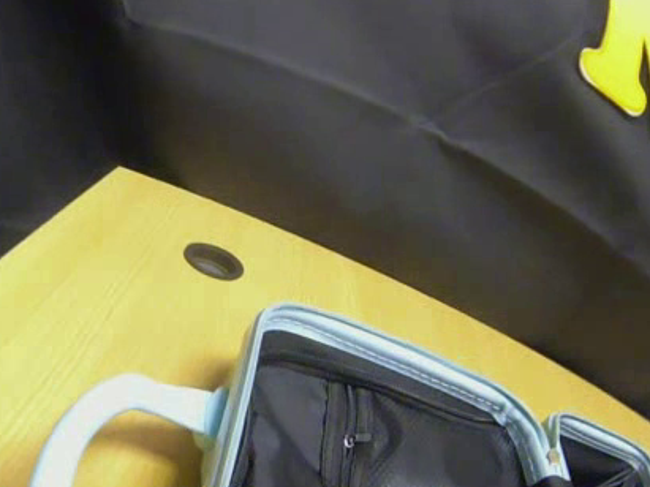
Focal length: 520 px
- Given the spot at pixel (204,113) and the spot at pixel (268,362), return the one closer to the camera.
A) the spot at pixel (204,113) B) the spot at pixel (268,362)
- B
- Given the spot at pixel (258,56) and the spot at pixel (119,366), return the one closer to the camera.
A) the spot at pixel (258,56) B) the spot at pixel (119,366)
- B
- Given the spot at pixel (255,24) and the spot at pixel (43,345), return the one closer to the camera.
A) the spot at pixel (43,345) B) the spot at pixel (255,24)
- A
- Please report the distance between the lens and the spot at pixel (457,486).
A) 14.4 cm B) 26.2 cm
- B
